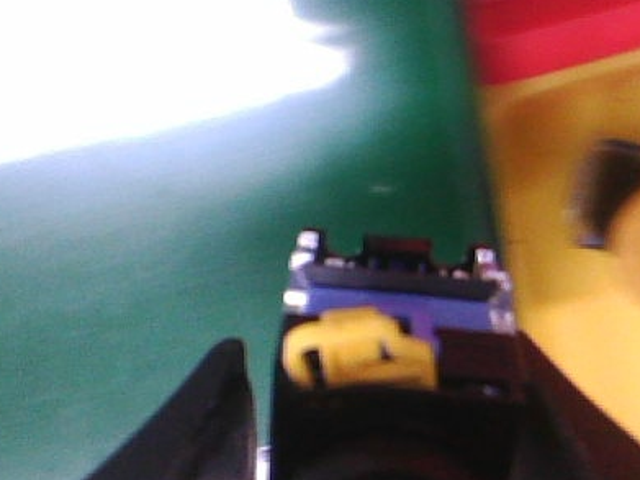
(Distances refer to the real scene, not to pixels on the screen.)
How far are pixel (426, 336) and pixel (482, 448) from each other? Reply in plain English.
Roughly 1.4 cm in a straight line.

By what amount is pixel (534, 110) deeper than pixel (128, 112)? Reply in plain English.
Something like 6.2 cm.

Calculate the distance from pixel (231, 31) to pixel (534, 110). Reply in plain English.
Straight line: 11.7 cm.

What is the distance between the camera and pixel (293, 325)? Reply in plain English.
It's roughly 9.6 cm from the lens.

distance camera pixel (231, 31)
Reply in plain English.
19.7 cm or so.

